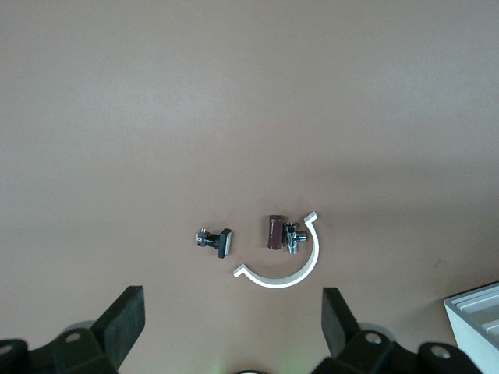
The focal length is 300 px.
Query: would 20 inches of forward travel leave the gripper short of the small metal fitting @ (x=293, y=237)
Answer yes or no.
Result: no
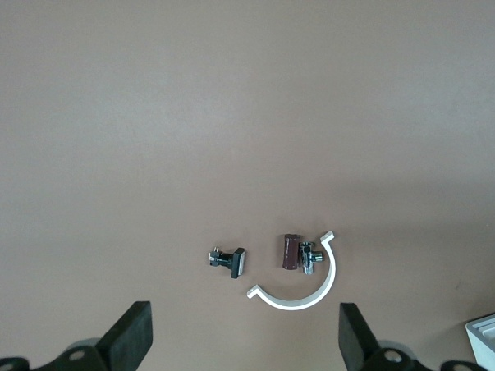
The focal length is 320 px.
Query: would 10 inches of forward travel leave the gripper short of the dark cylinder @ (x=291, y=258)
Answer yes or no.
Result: yes
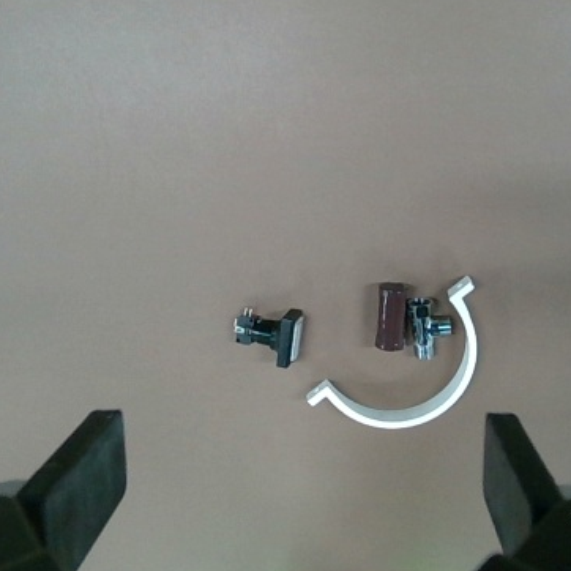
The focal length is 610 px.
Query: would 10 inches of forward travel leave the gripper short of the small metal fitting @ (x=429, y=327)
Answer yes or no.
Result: yes
